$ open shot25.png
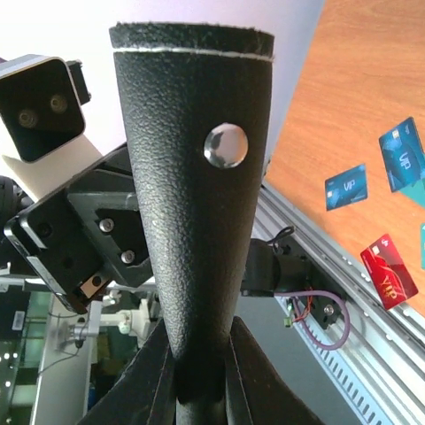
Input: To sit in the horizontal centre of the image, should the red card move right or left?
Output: Left.
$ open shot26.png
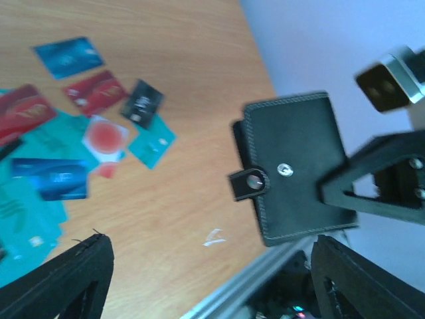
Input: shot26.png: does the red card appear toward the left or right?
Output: Left.
